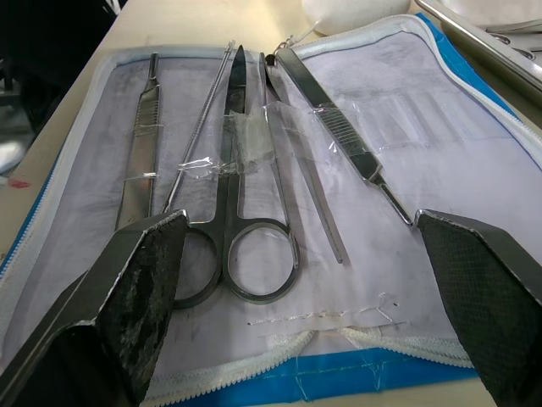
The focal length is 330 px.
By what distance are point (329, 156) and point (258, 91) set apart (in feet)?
0.164

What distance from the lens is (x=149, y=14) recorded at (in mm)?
215

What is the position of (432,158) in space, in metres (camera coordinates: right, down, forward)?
(0.053, -0.014, 0.109)

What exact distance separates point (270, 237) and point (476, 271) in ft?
0.167

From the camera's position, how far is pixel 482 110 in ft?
0.395

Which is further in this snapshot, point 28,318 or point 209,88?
point 209,88

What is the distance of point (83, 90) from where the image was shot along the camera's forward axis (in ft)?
0.517

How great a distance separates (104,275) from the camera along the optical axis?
0.199 ft

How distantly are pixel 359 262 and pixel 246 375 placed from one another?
1.56 inches

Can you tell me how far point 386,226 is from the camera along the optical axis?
95mm

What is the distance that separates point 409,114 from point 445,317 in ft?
0.242

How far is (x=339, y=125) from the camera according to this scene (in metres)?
0.121

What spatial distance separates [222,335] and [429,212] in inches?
2.52

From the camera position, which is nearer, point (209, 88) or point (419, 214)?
point (419, 214)

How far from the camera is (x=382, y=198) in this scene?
0.101 meters

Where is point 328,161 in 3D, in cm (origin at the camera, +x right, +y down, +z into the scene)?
(1.9, -1.3, 11.1)

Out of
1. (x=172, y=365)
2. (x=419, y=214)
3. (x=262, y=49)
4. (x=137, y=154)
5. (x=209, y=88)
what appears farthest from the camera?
(x=262, y=49)

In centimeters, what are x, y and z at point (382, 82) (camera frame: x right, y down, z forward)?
(4.6, -4.8, 13.5)

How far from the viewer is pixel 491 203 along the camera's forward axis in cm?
9.7

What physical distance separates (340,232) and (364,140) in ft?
0.124

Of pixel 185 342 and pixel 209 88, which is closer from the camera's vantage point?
pixel 185 342

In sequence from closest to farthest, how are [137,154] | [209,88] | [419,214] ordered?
[419,214]
[137,154]
[209,88]

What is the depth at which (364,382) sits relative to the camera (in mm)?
73
